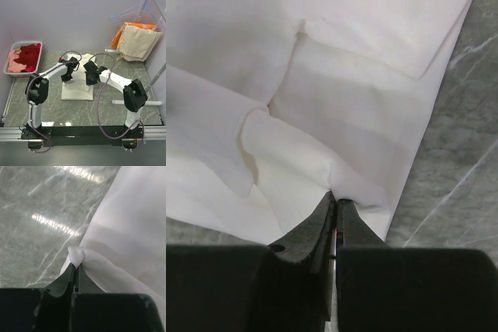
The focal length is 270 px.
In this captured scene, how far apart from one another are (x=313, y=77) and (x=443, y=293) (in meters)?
0.184

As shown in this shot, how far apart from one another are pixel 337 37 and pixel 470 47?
0.086 meters

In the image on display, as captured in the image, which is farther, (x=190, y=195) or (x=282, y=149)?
(x=190, y=195)

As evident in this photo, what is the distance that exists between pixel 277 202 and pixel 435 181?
0.125 m

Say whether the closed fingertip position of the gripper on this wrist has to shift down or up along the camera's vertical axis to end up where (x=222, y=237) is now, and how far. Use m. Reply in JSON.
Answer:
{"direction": "down", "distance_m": 0.054}

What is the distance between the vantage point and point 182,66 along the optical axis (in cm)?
20.9

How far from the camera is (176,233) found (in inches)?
11.49

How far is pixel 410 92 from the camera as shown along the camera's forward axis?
184 mm

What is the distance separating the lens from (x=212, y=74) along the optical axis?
0.207m

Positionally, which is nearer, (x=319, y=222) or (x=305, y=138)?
(x=319, y=222)

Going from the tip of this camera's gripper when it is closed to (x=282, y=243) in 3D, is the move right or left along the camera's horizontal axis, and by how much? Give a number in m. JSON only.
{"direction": "left", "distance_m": 0.018}

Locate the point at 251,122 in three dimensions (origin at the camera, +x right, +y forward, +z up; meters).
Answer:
(-0.048, 0.164, 0.026)

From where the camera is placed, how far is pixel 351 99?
0.638ft

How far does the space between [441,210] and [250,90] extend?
0.176 metres

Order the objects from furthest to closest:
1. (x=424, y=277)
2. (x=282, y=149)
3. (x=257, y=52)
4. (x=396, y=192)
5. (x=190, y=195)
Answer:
(x=190, y=195) > (x=396, y=192) > (x=257, y=52) > (x=282, y=149) > (x=424, y=277)

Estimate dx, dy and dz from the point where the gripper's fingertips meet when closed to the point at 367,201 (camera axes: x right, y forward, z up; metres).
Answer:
(0.018, 0.011, -0.003)

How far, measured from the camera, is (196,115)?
17.0cm

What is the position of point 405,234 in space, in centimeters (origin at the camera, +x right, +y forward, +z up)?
(6.4, 23.3, -6.0)

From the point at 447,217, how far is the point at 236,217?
0.183m

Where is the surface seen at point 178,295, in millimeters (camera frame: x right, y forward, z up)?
(-17, 32, -15)

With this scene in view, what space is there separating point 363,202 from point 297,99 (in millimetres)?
94

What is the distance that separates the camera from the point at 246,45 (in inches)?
7.57

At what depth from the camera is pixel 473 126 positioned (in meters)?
0.187

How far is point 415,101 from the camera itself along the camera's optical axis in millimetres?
186

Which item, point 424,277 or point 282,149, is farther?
point 282,149

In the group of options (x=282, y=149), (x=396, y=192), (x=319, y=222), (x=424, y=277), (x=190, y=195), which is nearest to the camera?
(x=424, y=277)

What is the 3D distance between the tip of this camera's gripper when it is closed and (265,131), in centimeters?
5.9
